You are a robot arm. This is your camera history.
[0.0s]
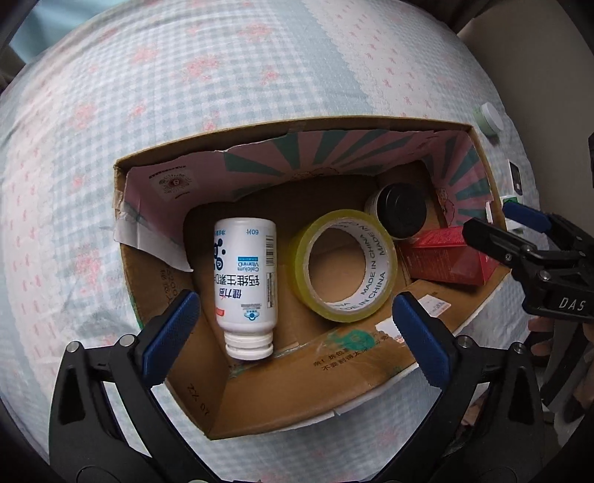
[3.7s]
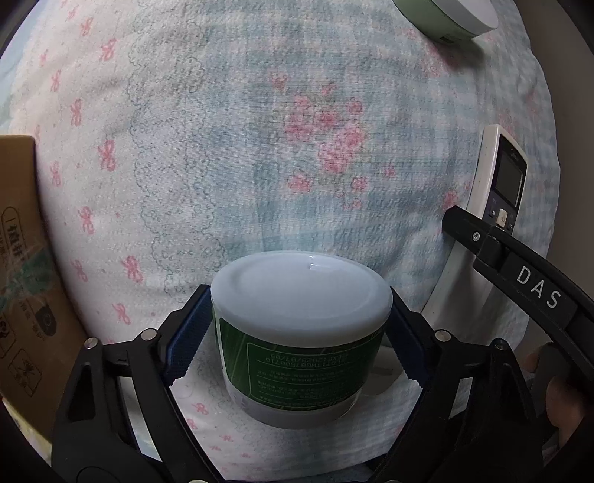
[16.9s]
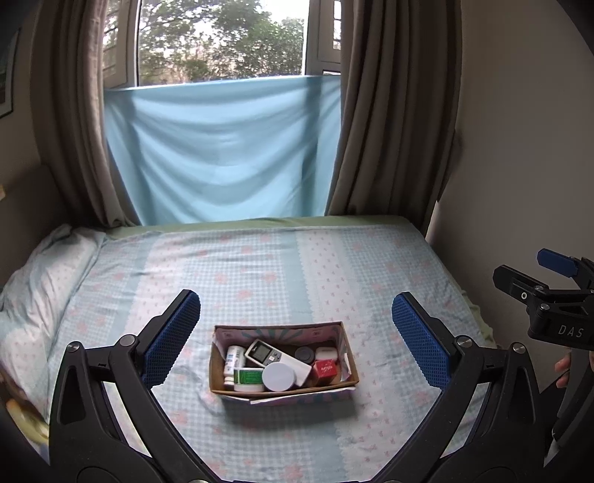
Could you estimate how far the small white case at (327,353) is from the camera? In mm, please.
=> 534
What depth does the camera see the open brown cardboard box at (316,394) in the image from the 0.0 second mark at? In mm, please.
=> 112
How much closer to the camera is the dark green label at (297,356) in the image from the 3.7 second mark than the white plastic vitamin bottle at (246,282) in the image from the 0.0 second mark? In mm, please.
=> 79
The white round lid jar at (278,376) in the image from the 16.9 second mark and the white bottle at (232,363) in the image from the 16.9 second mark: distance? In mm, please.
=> 128
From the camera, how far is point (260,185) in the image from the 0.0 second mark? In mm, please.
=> 179
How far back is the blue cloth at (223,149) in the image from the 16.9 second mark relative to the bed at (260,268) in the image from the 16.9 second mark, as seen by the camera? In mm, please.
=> 175
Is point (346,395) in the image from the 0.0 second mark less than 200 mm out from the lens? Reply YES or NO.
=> YES
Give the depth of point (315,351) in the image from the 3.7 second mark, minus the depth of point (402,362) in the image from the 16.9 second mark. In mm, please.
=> -432
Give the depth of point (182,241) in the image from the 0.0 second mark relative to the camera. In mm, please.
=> 169
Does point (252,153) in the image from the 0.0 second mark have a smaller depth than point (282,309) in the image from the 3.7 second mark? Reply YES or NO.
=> NO
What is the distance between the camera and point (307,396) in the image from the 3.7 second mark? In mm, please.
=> 70
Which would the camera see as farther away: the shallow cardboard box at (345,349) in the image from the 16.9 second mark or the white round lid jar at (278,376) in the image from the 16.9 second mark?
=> shallow cardboard box
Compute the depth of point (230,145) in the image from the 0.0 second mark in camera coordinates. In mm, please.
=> 119
